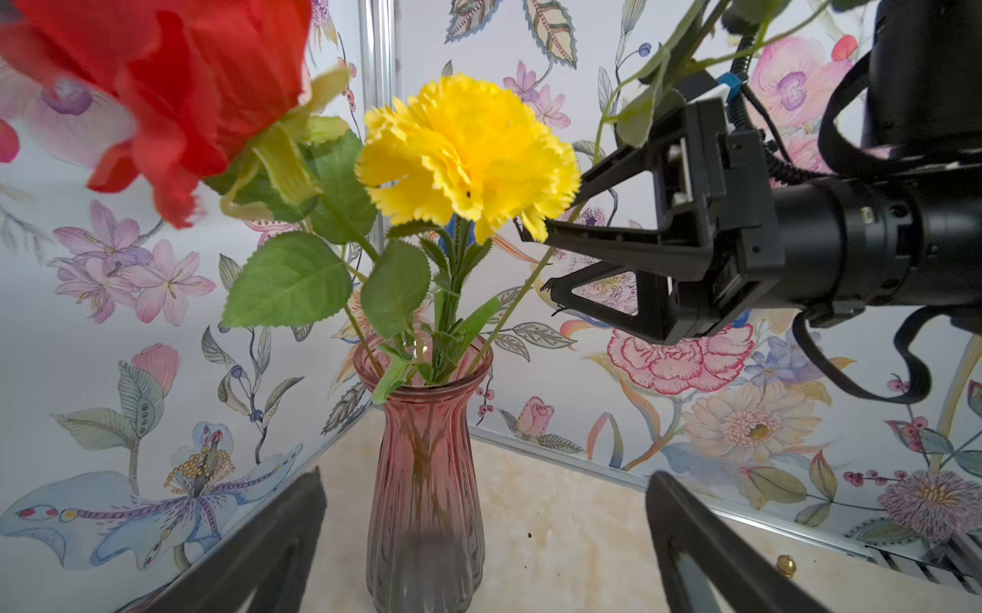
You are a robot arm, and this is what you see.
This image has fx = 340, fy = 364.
Question: Quick question, how long is the ruffled yellow flower seen at (x=468, y=156), in cm?
Answer: 7.1

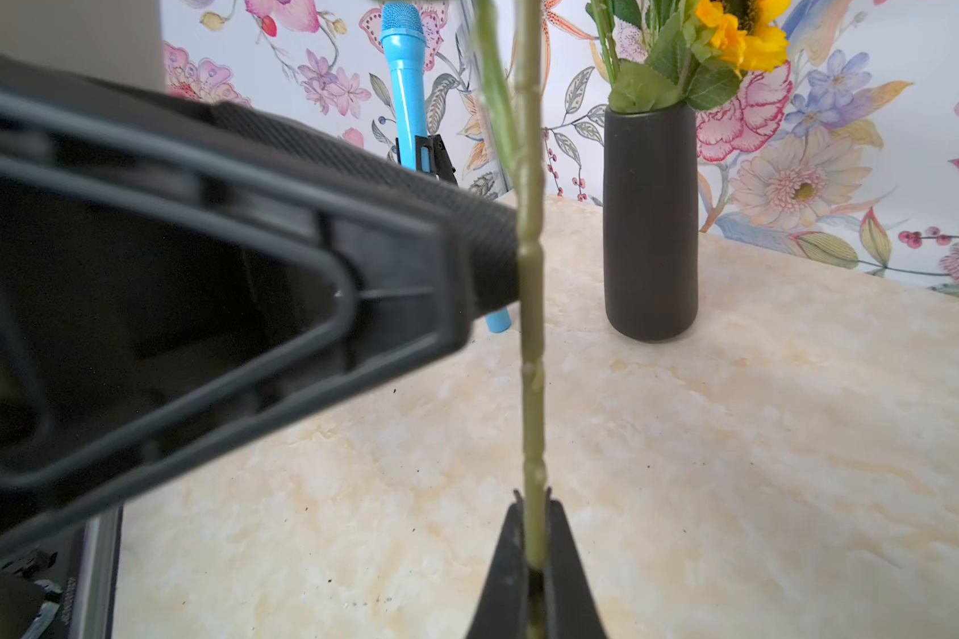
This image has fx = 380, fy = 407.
Question: Quick question, how long is the black vase seen at (x=649, y=188), in cm?
Answer: 19.8

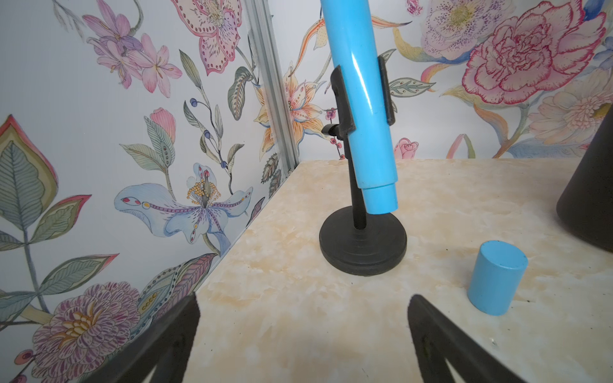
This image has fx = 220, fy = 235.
Question: Quick question, how long is the small blue cylinder seen at (x=501, y=264), in cm?
Answer: 6.2

